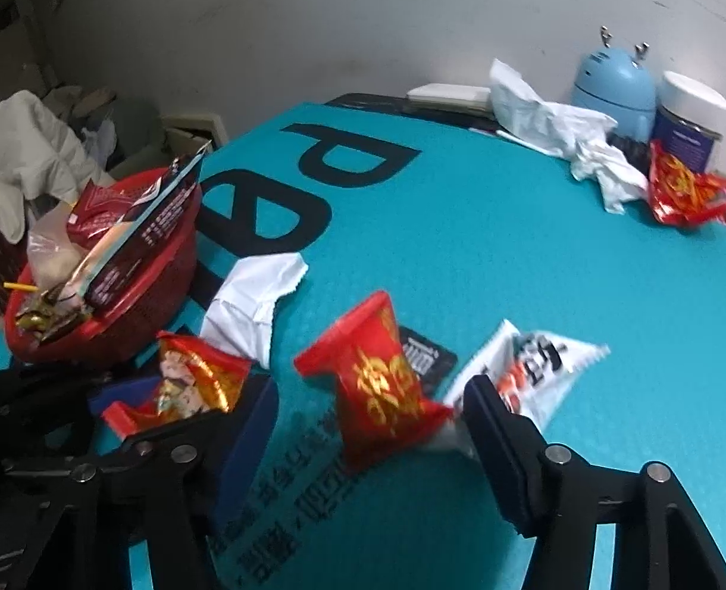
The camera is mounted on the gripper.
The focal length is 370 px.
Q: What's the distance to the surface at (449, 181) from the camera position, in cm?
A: 26.9 centimeters
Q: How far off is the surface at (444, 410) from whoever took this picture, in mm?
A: 139 millimeters
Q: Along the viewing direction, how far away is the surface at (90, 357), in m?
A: 0.161 meters
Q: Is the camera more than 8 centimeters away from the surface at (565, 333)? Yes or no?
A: Yes
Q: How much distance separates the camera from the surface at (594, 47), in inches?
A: 9.7 inches
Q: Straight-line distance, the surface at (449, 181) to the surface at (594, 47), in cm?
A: 22.4 centimeters
